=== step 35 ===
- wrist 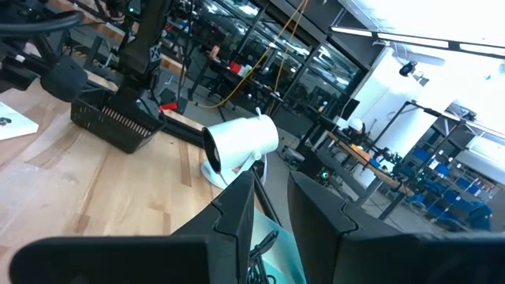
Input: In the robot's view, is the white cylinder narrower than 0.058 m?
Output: Nope.
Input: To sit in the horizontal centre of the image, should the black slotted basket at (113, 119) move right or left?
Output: right
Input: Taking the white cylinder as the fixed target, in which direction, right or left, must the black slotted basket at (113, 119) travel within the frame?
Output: right
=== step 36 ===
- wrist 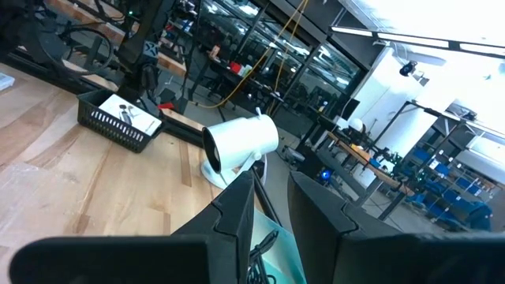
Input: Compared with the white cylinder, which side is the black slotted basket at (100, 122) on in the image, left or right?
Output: left
